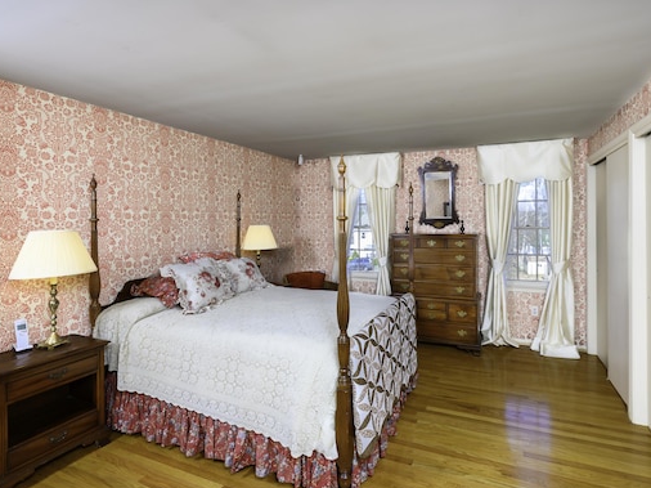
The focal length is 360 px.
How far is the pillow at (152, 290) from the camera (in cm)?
291.6
